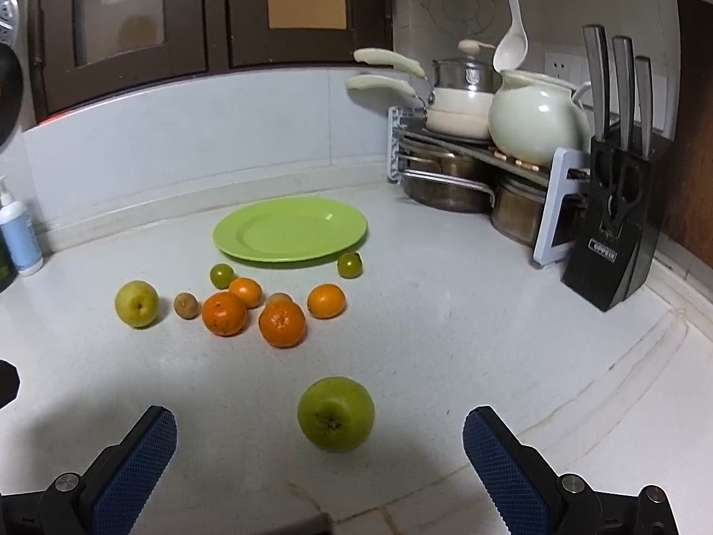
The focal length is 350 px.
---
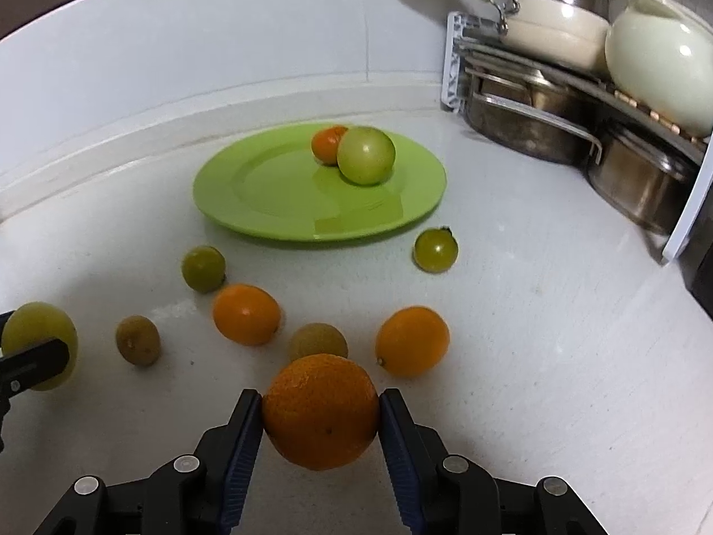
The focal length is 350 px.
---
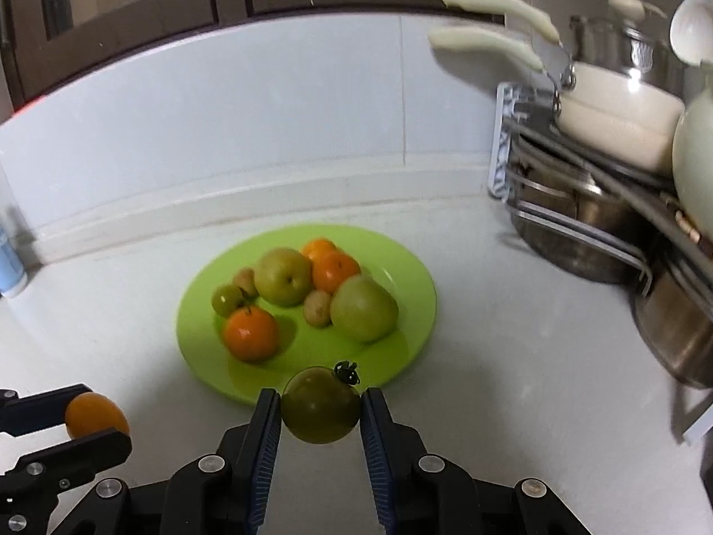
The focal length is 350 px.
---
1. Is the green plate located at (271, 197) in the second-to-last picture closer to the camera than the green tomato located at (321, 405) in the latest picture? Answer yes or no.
No
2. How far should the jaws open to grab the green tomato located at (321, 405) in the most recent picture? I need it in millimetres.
Around 27 millimetres
